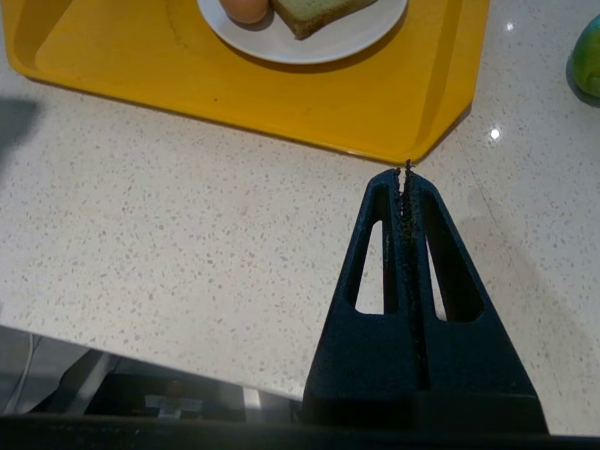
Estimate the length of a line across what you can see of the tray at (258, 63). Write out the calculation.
Physical size ≈ 40.7 cm
Opposite edges: (9, 63), (480, 63)
Apparent size = 480 − 9 = 471 px
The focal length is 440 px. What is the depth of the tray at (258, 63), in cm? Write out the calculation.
Distance from the camera = focal length × physical size ÷ apparent size = 440 × 40.7 ÷ 471 = 38.0 cm
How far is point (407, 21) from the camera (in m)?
0.42
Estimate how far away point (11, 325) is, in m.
0.30
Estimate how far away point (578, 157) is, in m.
0.37
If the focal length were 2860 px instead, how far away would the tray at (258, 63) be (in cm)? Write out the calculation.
Distance from the camera = focal length × physical size ÷ apparent size = 2860 × 40.7 ÷ 471 = 247.1 cm
